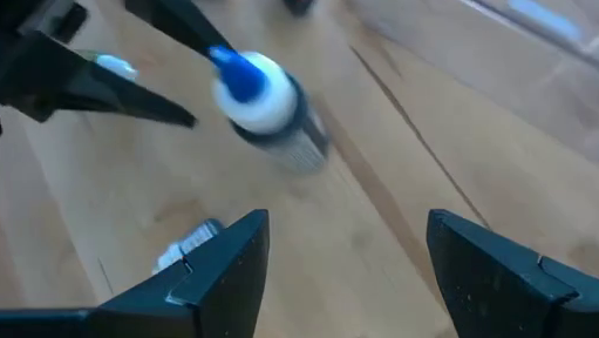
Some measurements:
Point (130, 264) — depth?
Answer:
24.6 centimetres
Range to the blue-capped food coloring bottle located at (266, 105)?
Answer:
14.2 centimetres
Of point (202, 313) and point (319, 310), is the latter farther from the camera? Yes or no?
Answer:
yes
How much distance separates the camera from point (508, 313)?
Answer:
6.8 centimetres
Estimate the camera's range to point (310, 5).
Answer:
24.5 centimetres
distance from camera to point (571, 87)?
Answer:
20.7 centimetres
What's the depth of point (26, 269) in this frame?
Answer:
26.2 centimetres
